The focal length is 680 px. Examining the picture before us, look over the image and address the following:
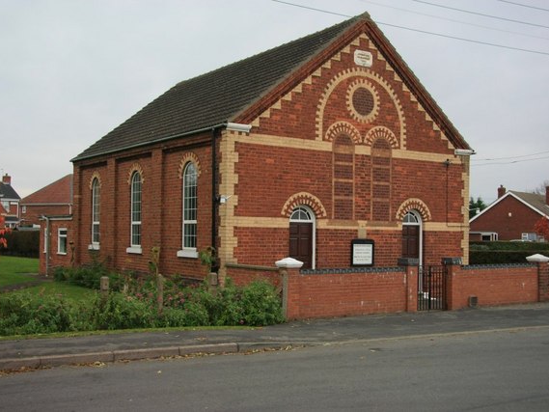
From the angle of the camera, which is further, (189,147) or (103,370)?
(189,147)

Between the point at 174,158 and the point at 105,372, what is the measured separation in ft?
43.2

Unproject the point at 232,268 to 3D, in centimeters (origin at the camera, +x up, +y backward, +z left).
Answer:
(-176, -1903, 119)

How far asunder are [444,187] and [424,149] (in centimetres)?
163

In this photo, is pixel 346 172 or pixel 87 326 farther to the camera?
pixel 346 172

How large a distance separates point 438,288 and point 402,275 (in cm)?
199

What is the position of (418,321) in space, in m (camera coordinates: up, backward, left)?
(-2.87, -16.83, -3.56)

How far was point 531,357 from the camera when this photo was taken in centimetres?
1182

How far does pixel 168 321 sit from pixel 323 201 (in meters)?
8.10

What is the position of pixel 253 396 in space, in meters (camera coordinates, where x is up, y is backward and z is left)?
(-2.38, -8.47, 0.27)

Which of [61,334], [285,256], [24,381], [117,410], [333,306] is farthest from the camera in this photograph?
[285,256]

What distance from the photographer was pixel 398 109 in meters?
23.0

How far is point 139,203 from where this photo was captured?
25009 mm

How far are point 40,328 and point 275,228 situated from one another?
862cm

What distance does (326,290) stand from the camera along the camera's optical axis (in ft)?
55.4

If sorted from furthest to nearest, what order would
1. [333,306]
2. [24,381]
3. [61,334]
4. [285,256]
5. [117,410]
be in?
[285,256] → [333,306] → [61,334] → [24,381] → [117,410]

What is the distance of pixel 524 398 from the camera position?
8.57 meters

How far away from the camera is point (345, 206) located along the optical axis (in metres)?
21.5

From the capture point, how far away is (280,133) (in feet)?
66.7

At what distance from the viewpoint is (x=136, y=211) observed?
25.2 meters

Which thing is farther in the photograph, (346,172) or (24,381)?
(346,172)

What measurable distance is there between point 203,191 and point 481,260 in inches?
734

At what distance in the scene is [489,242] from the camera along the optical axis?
160 ft
